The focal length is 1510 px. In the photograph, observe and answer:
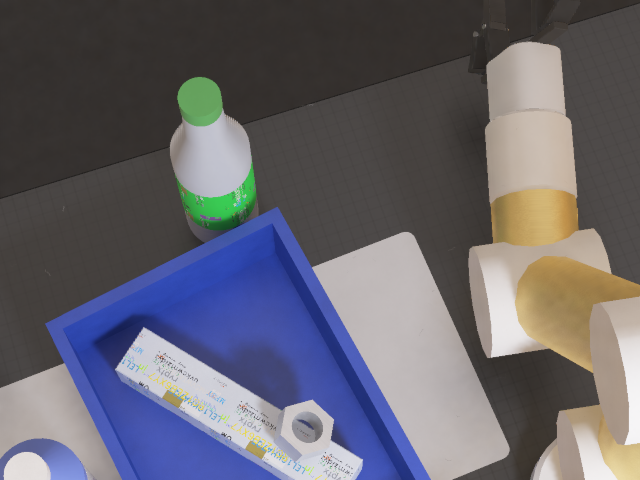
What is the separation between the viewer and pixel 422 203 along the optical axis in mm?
1260

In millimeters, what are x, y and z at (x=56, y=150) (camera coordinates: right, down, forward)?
(-342, -116, 1960)

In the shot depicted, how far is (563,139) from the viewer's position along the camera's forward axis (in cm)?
111.6

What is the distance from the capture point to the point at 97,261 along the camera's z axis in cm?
124.5

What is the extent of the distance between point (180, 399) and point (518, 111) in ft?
1.109

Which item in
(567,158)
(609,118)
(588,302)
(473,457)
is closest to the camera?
(588,302)

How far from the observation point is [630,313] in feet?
2.760

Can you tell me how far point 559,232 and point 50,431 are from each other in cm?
43.1

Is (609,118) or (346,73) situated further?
(346,73)

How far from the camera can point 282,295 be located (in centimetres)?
123.1

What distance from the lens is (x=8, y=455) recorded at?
1.081m

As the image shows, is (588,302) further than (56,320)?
No

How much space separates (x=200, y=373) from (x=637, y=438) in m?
0.422

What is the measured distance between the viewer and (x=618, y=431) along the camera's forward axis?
0.861m

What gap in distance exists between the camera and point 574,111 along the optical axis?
1.286 m

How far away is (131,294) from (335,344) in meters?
0.162

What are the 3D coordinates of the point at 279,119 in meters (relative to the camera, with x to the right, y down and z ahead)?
(-0.034, -0.103, 1.286)
